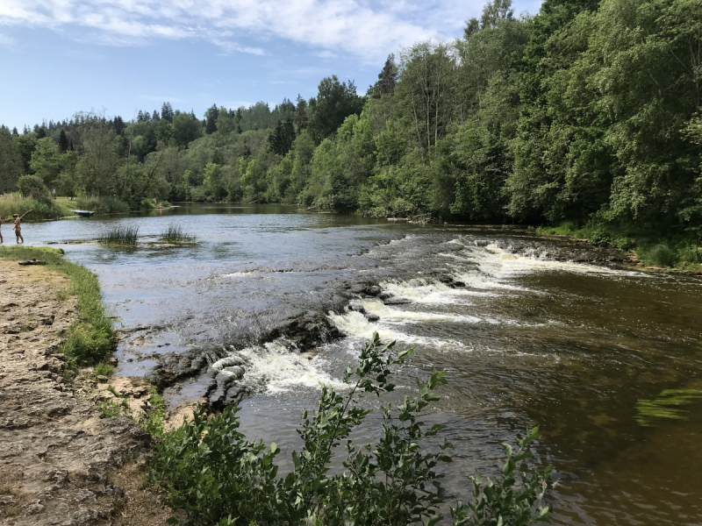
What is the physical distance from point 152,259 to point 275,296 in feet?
35.2

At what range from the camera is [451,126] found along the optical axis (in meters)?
46.5

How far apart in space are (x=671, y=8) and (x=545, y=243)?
12.1 meters

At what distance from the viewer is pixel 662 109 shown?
17.8 m

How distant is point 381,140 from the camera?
5903 centimetres

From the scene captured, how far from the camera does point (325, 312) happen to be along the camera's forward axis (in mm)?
11773

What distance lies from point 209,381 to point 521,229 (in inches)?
1192

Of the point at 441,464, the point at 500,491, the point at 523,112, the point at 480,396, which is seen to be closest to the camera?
the point at 500,491

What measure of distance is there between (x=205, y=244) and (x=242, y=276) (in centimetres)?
1167

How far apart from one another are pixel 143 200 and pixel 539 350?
65.3 m

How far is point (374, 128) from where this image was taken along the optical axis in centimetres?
6706

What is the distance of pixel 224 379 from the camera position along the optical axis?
7.92 meters

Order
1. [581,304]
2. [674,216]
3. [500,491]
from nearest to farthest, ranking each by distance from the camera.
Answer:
[500,491] < [581,304] < [674,216]

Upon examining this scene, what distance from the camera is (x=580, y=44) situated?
26969mm

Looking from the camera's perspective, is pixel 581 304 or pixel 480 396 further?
pixel 581 304

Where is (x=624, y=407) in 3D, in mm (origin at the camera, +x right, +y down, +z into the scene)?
(4365, 2305, 7020)

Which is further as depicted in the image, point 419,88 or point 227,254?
point 419,88

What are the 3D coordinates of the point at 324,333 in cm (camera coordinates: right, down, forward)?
(-64, 170, 1058)

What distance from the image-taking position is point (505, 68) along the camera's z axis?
45.0 m

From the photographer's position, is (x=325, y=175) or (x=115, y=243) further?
(x=325, y=175)

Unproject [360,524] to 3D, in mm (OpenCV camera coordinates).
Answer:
(67, 1899, 3188)

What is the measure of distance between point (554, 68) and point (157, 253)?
2720 cm

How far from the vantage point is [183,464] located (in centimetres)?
365
